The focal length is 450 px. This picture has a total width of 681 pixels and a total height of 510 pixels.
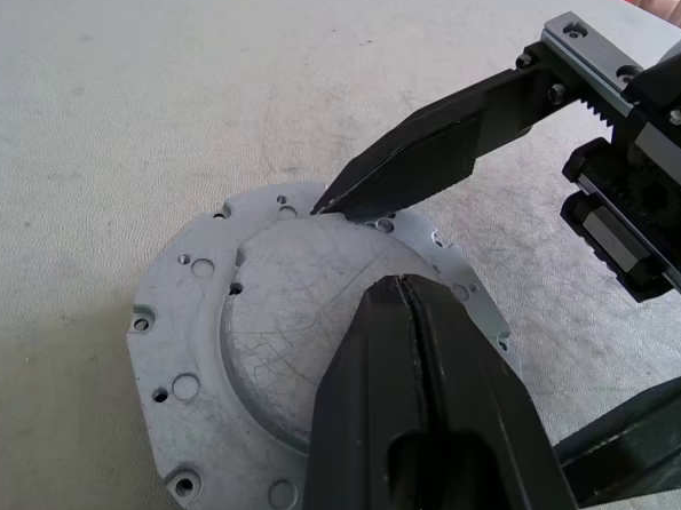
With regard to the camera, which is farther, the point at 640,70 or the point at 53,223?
the point at 53,223

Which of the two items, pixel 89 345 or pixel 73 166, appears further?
pixel 73 166

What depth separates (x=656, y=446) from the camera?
7.7 centimetres

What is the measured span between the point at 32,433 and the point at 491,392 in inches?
4.11

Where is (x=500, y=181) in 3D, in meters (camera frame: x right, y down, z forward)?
(0.071, -0.033, 0.198)

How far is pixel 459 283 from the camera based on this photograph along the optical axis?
127mm

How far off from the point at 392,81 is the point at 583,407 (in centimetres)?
16.7

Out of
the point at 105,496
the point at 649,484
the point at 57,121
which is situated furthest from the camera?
the point at 57,121

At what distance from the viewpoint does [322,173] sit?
176 mm

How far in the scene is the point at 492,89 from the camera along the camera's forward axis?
0.119 meters

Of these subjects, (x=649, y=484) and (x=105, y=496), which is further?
(x=105, y=496)

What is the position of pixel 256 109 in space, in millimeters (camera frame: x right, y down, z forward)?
(-35, -61, 188)

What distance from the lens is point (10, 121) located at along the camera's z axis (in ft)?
0.513

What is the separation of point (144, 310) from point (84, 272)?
1.98 inches

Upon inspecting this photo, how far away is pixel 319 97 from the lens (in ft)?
0.666

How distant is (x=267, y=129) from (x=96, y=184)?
0.067m

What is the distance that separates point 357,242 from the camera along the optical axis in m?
0.114

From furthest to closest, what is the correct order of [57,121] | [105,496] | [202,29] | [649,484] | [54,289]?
[202,29] > [57,121] > [54,289] > [105,496] > [649,484]

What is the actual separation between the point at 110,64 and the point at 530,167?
188 millimetres

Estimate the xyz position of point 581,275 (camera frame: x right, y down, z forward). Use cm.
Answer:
(9.5, 0.8, 17.4)

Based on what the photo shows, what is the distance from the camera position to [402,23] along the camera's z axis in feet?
0.856

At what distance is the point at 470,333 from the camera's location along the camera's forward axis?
73 millimetres

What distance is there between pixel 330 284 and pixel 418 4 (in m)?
0.246
